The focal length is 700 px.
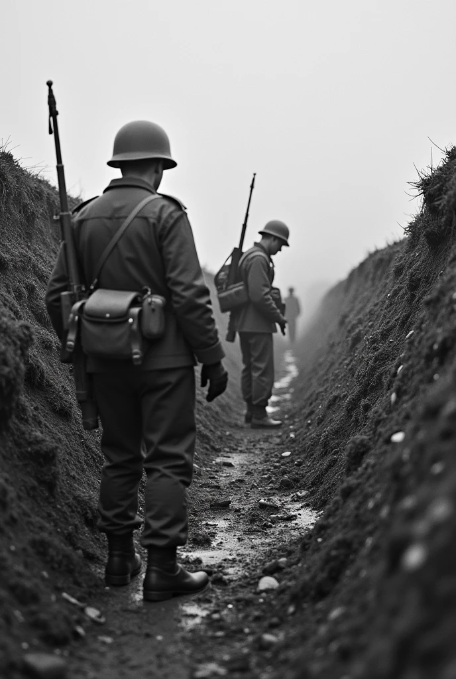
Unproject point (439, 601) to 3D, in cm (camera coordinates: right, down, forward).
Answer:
(57, 71, 187)

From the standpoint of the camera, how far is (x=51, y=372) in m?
5.74

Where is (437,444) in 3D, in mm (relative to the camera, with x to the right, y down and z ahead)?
(780, 392, 2596)

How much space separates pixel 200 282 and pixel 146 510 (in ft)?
4.43

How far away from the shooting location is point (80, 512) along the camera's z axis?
4578mm

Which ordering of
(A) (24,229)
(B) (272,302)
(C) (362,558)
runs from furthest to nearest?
(B) (272,302), (A) (24,229), (C) (362,558)

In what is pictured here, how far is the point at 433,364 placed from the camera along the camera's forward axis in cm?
386

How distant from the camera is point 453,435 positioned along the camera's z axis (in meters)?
2.55

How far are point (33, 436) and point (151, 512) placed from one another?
3.14ft

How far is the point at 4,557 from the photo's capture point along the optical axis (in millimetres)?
3174

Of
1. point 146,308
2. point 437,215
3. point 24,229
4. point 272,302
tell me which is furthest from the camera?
point 272,302

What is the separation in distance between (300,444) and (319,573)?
484 cm

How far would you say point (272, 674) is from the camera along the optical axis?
273 cm

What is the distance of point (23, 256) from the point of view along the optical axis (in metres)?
6.77

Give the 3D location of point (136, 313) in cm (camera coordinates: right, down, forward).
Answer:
(-52, -15, 391)

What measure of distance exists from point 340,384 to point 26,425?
15.5 feet

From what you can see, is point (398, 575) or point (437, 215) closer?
point (398, 575)

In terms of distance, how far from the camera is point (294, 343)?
36188 millimetres

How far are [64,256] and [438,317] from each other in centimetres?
235

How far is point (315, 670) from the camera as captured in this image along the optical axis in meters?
2.31

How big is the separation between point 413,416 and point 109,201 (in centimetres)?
218

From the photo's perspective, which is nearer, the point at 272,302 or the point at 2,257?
the point at 2,257
